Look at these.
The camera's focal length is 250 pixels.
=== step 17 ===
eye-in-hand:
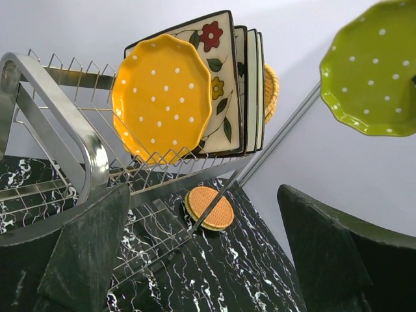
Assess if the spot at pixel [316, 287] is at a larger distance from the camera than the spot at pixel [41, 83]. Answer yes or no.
no
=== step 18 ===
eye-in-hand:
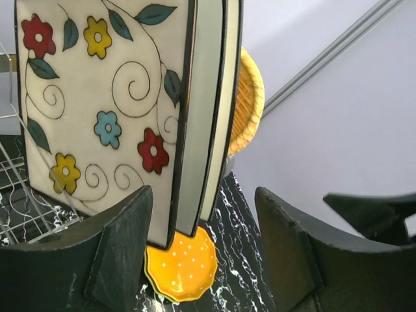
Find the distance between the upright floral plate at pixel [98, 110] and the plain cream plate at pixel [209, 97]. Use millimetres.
That's roughly 109 mm.
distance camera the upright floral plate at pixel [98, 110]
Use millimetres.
It's about 238 mm away.
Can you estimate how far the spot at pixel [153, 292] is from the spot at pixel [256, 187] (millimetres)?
512 mm
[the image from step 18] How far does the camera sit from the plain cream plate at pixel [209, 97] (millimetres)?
Looks like 208 mm.
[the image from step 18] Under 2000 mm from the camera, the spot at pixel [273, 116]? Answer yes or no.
yes
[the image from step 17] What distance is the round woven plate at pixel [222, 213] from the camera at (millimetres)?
Estimated at 896 mm.
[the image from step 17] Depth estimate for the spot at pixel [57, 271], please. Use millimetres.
74 mm, roughly.
